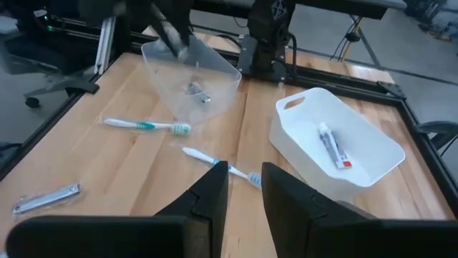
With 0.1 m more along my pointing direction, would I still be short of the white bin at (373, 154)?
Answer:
yes
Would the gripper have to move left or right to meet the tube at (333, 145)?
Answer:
right
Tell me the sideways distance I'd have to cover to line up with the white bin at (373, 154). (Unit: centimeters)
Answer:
24.9 to the right
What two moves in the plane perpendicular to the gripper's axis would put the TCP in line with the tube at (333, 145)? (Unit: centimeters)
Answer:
19.3 to the right; 12.7 down
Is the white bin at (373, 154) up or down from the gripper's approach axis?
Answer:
down
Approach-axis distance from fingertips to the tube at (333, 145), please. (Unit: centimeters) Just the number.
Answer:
30.8
